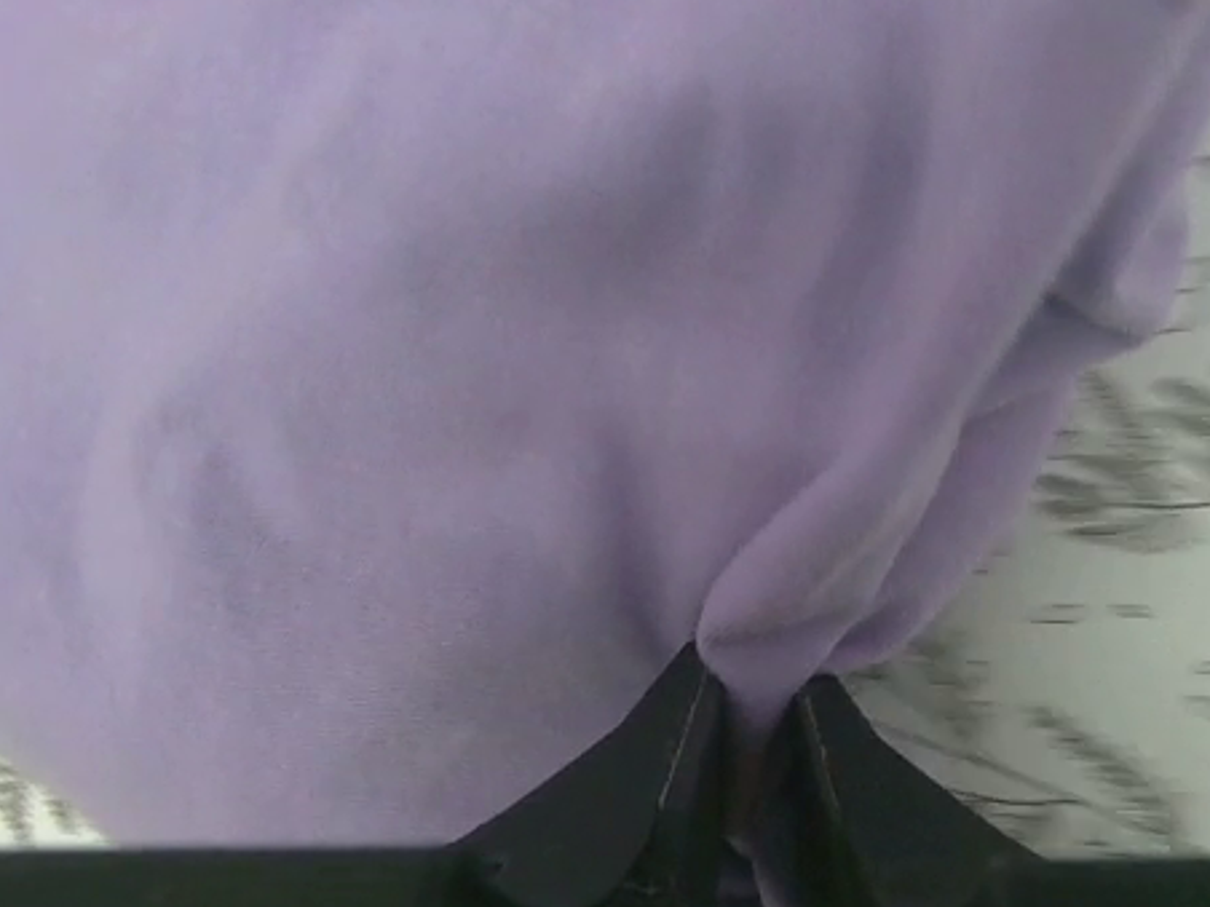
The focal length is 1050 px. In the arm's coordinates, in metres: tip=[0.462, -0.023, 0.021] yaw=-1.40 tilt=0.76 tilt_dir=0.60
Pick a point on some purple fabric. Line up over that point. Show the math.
Purple fabric: pixel (472, 300)
Going straight down, the gripper lands at: (757, 669)
Gap right in the picture ≈ -0.045 m
Gap up in the picture ≈ 0.051 m
Picture right, in the arm's axes = (cos(yaw), sin(yaw)) = (cos(-1.40), sin(-1.40)) = (0.170, -0.985)
Picture up, in the arm's axes = (-sin(yaw), cos(yaw)) = (0.985, 0.170)
Move = gap right × picture right + gap up × picture up = -0.045 × (0.170, -0.985) + 0.051 × (0.985, 0.170) = (0.043, 0.053) m
New position = tip + move = (0.462, -0.023) + (0.043, 0.053) = (0.505, 0.030) m
Distance to move = √(0.043² + 0.053²) = 0.068 m
Lined up to begin with (within 0.02 m)? 0.068 ≥ 0.02, so no
